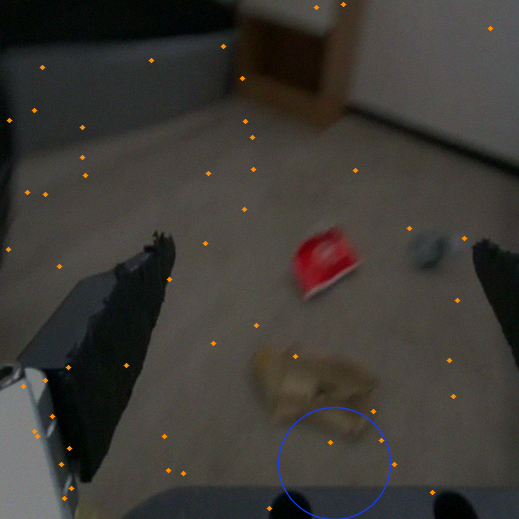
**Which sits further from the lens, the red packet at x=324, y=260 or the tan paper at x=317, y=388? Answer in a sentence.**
It's the red packet.

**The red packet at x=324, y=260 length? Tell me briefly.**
0.150 m, roughly.

